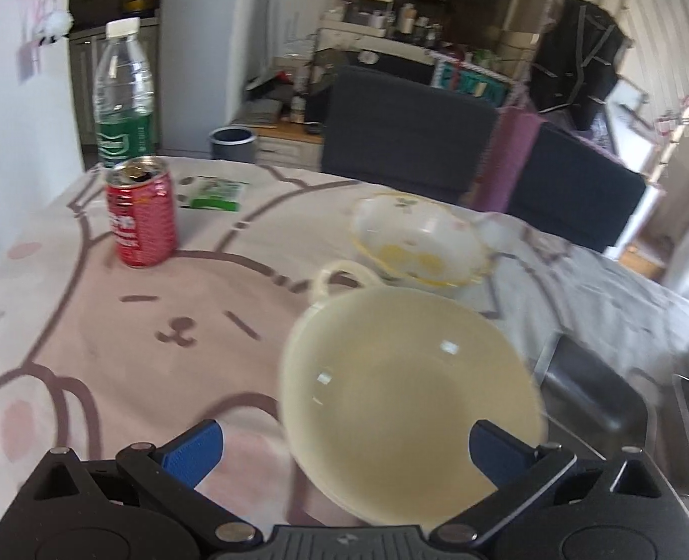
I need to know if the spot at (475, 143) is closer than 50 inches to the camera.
yes
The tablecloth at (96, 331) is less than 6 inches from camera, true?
no
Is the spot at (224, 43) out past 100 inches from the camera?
no
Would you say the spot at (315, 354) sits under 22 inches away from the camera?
yes
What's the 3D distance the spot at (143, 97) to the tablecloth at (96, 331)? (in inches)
9.5
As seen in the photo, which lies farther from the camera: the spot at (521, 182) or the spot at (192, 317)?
spot at (521, 182)
